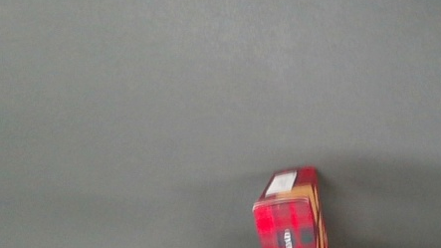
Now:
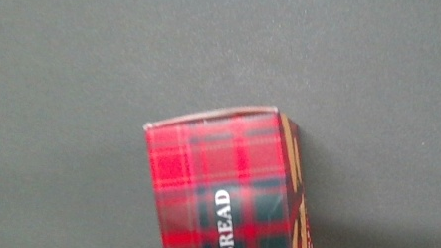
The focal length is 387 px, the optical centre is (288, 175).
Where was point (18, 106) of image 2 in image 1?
[157, 164]
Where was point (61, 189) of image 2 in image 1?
[185, 210]
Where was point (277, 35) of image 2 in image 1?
[306, 119]
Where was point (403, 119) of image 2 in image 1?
[382, 165]
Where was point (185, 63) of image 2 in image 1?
[253, 137]
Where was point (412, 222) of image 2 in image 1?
[389, 222]
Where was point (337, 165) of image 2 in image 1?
[344, 192]
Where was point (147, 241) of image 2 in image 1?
[237, 237]
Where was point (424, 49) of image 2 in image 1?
[394, 124]
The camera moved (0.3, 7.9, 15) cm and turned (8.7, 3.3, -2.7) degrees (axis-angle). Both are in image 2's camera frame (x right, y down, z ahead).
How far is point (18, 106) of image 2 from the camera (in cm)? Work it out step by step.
Same point in image 1: (157, 164)
Lens distortion: small
Without the rotation = (157, 164) rotated by (-8.7, -3.3, 2.7) degrees = (130, 217)
Disparity in x = 130 − 18 = 112 px
Pixels from centre = 130 − 288 = -158 px
Depth = (focal length × move right − pixels from centre × move ahead) / disparity = (387 × 0.3 − (-158) × 15) / 112 = (116.1 − (-2370)) / 112 = 2486.1 / 112 = 22.2 cm
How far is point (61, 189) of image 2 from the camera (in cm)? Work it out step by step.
Same point in image 1: (185, 210)
Lens distortion: small
Without the rotation = (185, 210) rotated by (-8.7, -3.3, 2.7) degrees = (155, 266)
Disparity in x = 155 − 61 = 94 px
Pixels from centre = 155 − 288 = -133 px
Depth = (focal length × move right − pixels from centre × move ahead) / disparity = (387 × 0.3 − (-133) × 15) / 94 = (116.1 − (-1995)) / 94 = 2111.1 / 94 = 22.5 cm
